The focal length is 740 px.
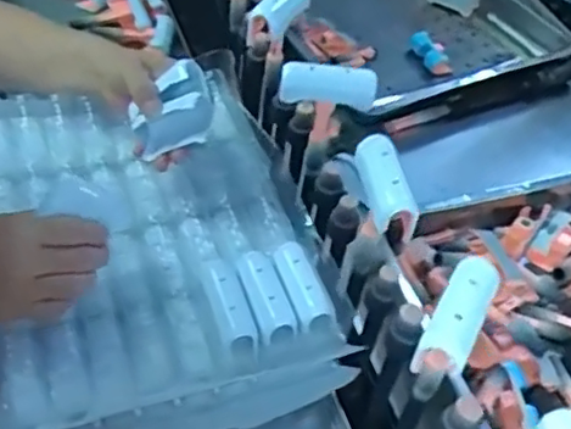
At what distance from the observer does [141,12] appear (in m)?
1.004

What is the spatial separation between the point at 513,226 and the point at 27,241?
536 mm

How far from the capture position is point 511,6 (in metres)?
1.239

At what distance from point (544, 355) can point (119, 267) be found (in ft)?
1.348

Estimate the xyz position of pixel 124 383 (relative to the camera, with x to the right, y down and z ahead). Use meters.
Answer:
(-0.121, 0.127, 0.558)

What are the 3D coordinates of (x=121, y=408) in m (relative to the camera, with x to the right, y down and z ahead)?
(-0.123, 0.145, 0.555)

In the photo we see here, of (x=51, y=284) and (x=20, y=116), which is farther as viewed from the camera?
(x=20, y=116)

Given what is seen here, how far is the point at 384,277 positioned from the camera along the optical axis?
22.08 inches

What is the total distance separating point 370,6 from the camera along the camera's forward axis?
1271 mm

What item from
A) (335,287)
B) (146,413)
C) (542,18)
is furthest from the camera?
(542,18)

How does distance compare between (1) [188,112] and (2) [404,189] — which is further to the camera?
(1) [188,112]

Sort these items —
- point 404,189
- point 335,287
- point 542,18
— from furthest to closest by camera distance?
point 542,18 → point 335,287 → point 404,189

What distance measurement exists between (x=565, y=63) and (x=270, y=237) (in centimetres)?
61.4

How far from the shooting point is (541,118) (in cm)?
134.8

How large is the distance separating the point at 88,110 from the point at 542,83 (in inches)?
25.14

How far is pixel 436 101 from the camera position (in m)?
0.970

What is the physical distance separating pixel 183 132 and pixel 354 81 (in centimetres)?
15.7

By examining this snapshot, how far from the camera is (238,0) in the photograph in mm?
796

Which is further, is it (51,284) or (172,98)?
(172,98)

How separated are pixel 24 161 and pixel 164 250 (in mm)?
164

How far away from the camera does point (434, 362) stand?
486mm

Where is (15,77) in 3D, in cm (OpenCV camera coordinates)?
(-27.3, -13.8, 73.8)

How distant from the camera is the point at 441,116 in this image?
3.192 ft
